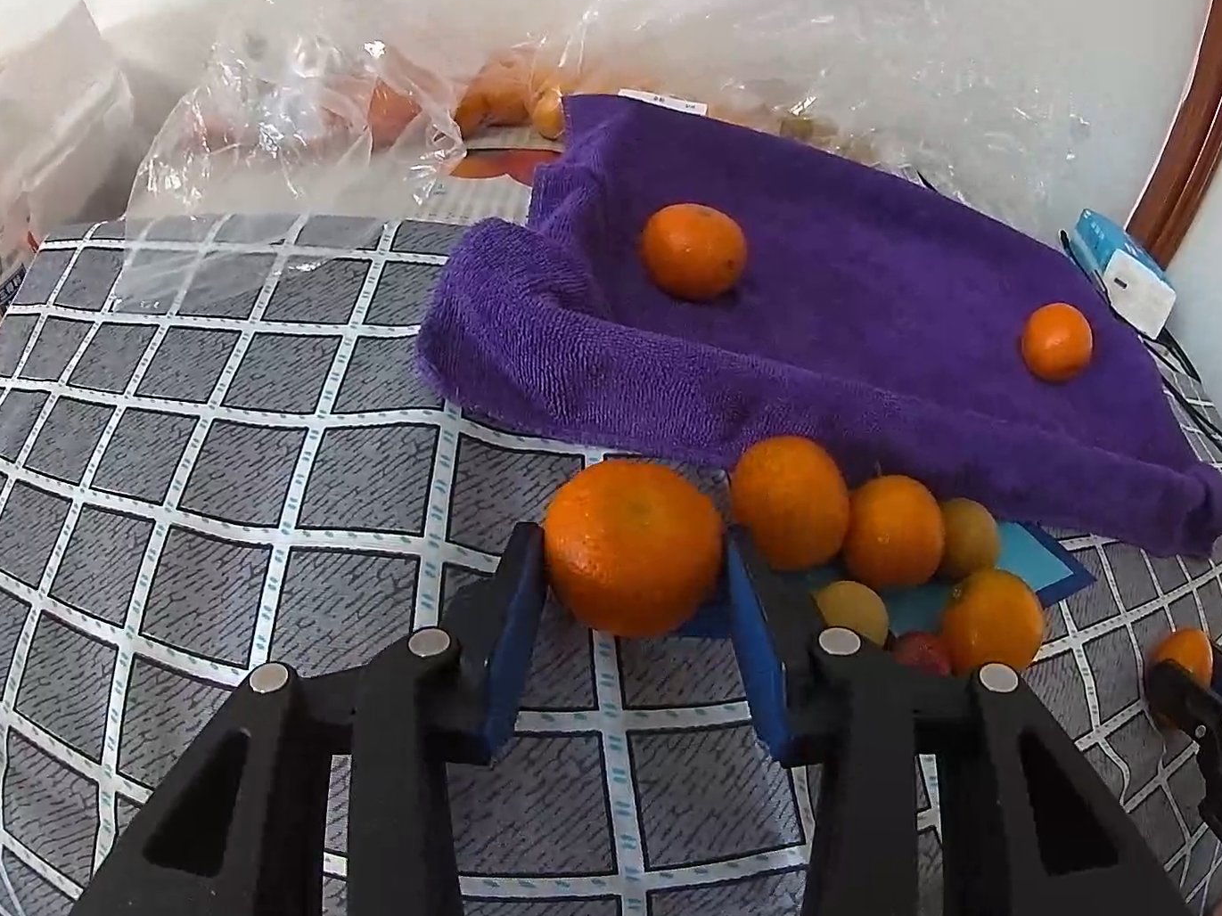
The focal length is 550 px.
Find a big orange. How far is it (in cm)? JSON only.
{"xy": [633, 537], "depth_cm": 10.8}
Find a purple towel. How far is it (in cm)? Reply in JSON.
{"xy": [871, 324], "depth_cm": 22.4}
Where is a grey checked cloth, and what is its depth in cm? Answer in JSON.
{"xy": [173, 497], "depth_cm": 11.5}
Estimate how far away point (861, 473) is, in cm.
15.2
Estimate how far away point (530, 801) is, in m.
0.090
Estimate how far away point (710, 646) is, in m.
0.123
